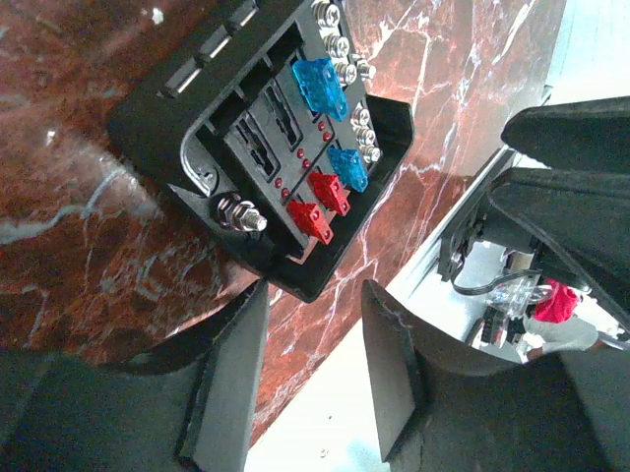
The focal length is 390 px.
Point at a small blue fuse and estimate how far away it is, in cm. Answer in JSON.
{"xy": [316, 76], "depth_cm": 10.6}
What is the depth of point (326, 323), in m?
0.23
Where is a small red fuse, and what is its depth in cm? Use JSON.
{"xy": [327, 186], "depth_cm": 13.2}
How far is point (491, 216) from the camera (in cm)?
40.2
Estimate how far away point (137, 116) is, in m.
0.09
